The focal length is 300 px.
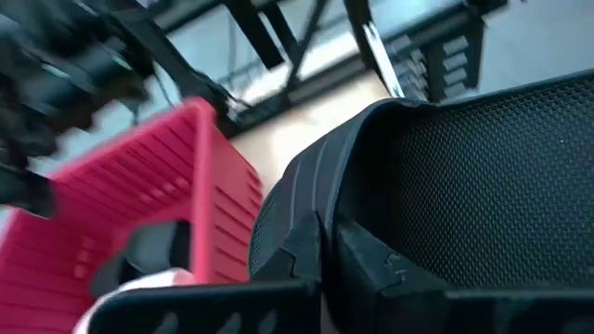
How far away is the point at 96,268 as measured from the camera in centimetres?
64.8

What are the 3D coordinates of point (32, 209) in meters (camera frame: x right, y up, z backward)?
(-0.243, -0.036, -0.270)

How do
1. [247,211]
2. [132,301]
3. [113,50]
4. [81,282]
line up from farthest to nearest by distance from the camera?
1. [81,282]
2. [247,211]
3. [113,50]
4. [132,301]

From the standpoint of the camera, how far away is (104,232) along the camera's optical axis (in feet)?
2.276

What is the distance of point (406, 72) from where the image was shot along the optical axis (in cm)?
67.7

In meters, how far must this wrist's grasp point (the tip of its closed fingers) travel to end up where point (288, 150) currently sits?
0.527

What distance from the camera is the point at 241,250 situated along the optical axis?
1.395ft

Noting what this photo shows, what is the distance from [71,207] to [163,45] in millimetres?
387

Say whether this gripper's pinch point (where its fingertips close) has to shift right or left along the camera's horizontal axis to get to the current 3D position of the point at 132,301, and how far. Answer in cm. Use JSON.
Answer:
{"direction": "left", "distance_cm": 3.0}

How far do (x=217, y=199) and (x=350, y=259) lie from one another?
35.4 centimetres

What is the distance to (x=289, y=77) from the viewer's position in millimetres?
661

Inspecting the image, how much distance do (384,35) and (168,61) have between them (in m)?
0.451

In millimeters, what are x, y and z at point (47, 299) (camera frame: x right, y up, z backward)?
(-459, -236, -543)

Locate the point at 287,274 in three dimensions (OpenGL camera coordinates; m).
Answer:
(-0.003, -0.022, -0.063)

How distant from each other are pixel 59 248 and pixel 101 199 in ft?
0.385

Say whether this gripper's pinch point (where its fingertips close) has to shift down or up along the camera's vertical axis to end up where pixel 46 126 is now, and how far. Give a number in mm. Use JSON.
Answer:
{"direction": "up", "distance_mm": 54}

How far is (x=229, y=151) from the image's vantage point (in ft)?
1.647

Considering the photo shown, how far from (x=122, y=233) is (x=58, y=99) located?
0.558m

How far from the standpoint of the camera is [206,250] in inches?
13.13

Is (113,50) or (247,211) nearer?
(113,50)

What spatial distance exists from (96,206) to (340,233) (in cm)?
72.0

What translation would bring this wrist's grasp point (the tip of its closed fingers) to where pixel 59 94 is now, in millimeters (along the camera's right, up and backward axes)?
(-204, 81, -131)

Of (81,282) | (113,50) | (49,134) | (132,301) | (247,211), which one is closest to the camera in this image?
(132,301)

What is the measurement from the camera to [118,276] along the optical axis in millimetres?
553

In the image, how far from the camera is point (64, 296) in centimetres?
56.9

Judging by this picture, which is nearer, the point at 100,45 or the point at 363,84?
the point at 100,45

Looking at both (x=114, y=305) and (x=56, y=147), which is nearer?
(x=114, y=305)
